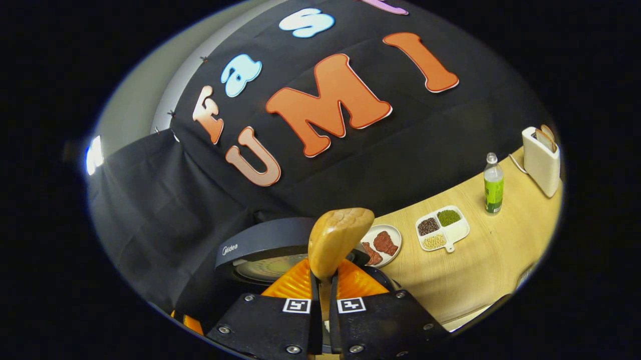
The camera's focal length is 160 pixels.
Prompt: Range to the spot at [202, 146] in centimeters?
Response: As far as I can tell, the spot at [202, 146] is 67.4 centimetres from the camera.

Prompt: Range to the spot at [198, 108] in centimeters?
Response: As far as I can tell, the spot at [198, 108] is 54.1 centimetres from the camera.

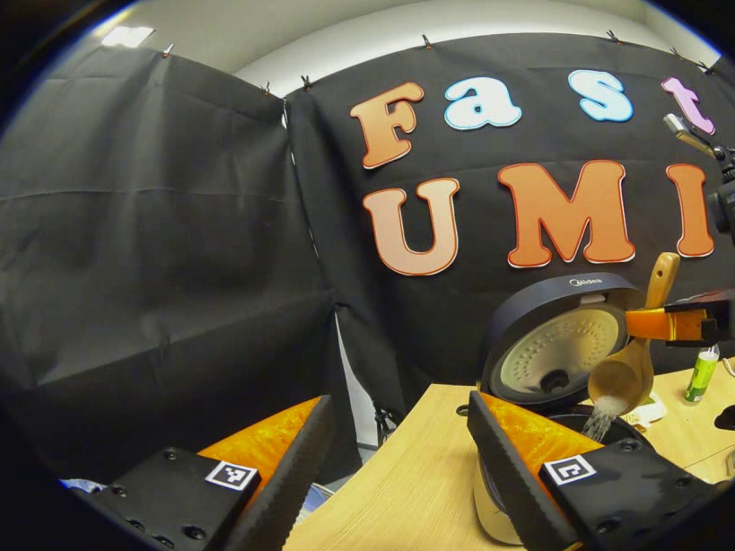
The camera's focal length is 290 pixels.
Prompt: Range to the spot at [355, 247] in centimeters?
Response: As far as I can tell, the spot at [355, 247] is 102.4 centimetres from the camera.

Prompt: Range to the spot at [423, 144] in centimeters?
Response: As far as I can tell, the spot at [423, 144] is 79.4 centimetres from the camera.

